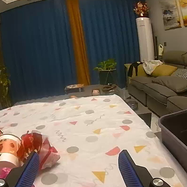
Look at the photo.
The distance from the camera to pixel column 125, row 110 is 52 centimeters.
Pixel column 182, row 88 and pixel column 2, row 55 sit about 366 centimeters from each other.
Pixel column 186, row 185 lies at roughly 18 centimeters from the camera.
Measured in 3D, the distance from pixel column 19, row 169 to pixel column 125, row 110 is 47 centimeters.
